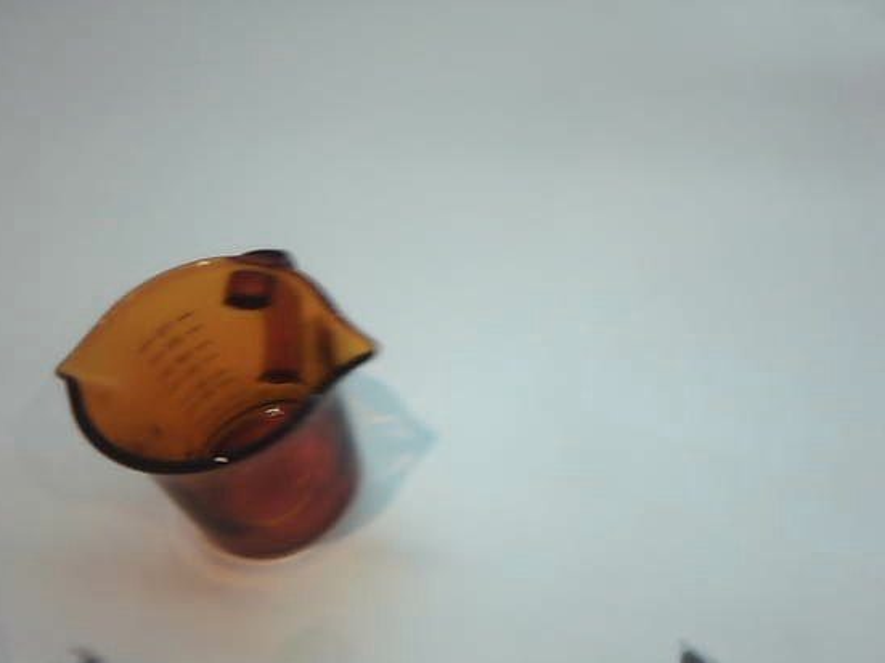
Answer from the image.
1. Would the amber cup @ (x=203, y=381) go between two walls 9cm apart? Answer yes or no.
yes
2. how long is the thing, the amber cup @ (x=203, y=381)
7.9cm
